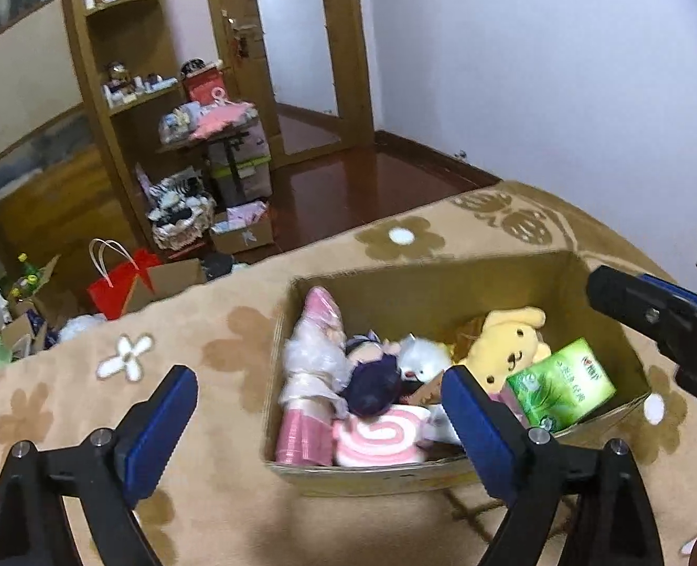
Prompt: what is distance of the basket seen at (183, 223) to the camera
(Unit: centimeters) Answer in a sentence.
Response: Looking through the camera, the basket seen at (183, 223) is about 107.9 centimeters away.

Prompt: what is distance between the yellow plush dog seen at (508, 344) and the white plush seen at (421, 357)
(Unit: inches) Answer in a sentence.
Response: The white plush seen at (421, 357) lies at a distance from the yellow plush dog seen at (508, 344) of about 2.9 inches.

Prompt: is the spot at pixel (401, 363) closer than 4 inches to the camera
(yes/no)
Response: No.

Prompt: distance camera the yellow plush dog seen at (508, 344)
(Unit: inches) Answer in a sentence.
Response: In camera coordinates, the yellow plush dog seen at (508, 344) has a depth of 9.5 inches.

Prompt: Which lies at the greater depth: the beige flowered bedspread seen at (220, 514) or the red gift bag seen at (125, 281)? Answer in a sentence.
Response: As for the beige flowered bedspread seen at (220, 514) and the red gift bag seen at (125, 281), the farther away is the red gift bag.

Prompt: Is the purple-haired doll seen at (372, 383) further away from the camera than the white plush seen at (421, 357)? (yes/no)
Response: No.

